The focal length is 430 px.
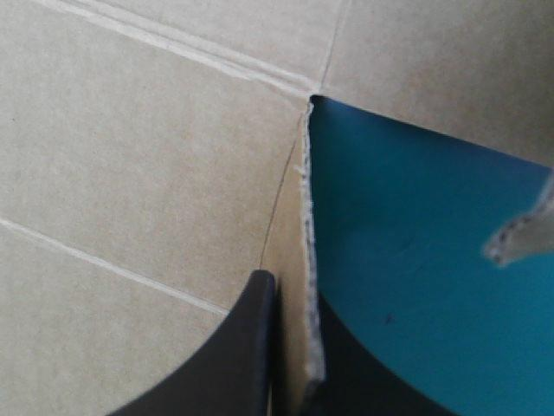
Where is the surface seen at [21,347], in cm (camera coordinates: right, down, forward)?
(-12.6, 7.9, 21.3)

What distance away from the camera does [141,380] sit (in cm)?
20.2

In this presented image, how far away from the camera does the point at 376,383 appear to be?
69 millimetres

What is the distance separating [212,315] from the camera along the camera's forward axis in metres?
0.179

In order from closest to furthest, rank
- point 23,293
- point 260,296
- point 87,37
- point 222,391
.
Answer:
point 222,391, point 260,296, point 87,37, point 23,293

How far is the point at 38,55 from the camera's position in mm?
157

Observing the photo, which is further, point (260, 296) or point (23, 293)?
point (23, 293)

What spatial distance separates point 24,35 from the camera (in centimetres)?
15.2

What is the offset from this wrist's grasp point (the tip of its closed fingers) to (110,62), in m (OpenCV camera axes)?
(-0.060, -0.076, 0.030)

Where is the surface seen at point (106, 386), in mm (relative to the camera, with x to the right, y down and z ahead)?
(-82, 96, 209)

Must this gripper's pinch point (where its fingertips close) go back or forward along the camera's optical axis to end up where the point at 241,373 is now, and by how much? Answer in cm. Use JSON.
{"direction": "back", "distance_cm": 5.2}

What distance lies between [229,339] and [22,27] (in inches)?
5.34

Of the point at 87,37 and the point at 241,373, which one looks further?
the point at 87,37

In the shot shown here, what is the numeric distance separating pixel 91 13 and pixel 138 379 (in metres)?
0.159

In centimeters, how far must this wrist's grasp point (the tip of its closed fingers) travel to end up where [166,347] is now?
9.3

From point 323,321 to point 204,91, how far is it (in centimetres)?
9.0

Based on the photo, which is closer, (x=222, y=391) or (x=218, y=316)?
(x=222, y=391)

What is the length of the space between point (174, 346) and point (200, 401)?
13.8 centimetres

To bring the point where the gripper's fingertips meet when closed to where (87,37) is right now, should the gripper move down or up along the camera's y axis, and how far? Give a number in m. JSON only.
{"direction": "up", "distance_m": 0.085}

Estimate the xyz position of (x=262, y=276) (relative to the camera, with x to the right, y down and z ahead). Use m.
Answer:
(-0.003, 0.023, 0.112)

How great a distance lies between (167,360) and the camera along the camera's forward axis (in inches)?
7.63

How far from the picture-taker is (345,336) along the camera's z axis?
8.4cm

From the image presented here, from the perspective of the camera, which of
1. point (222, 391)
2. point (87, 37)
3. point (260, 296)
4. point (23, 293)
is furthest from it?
point (23, 293)

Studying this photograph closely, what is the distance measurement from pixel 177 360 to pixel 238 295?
4.9 cm

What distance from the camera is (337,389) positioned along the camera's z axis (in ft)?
0.217

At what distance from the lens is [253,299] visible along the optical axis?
0.323 feet
